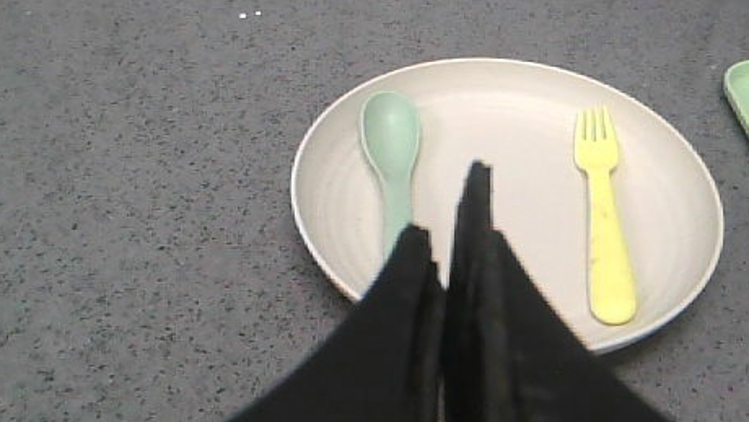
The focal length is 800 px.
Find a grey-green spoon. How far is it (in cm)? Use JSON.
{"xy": [388, 111], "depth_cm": 47.2}
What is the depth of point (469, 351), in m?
0.100
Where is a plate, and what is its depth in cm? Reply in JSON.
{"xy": [497, 111], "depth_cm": 50.5}
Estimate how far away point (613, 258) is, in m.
0.403
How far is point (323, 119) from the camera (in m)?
0.449
